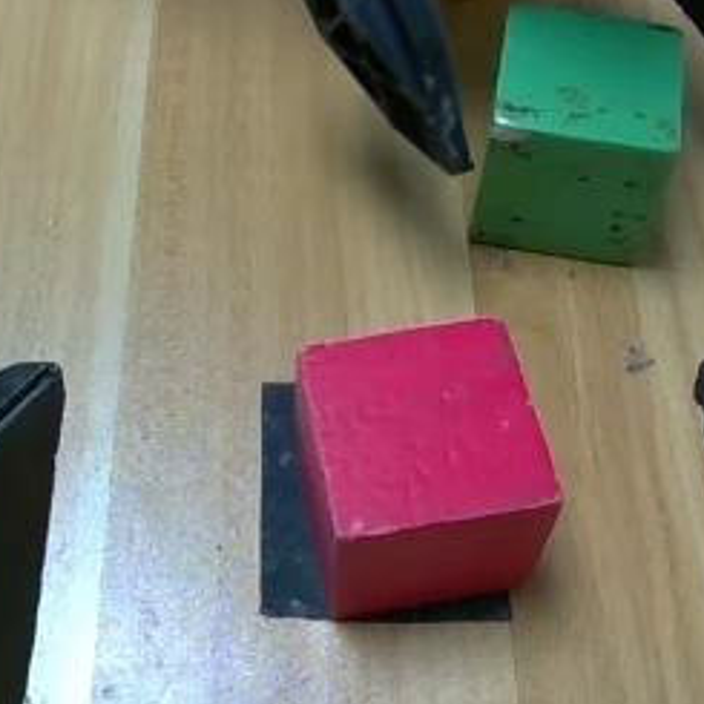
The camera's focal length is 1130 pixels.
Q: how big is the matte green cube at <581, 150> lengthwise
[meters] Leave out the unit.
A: 0.054
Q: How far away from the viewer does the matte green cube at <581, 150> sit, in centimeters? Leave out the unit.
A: 24.4
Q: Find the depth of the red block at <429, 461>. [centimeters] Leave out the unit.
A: 19.9
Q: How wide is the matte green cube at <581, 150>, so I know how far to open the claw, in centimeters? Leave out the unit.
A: 3.9
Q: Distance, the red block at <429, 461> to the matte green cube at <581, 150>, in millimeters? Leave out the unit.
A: 87
